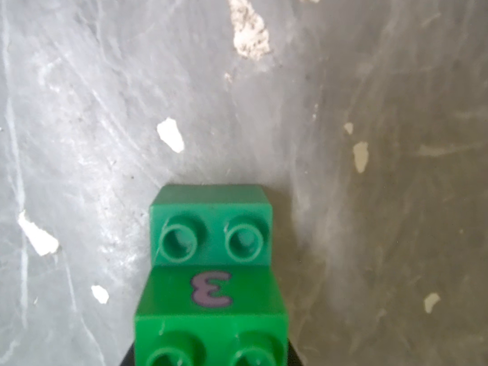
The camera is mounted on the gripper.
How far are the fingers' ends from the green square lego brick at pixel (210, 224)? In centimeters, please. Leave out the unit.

4.0

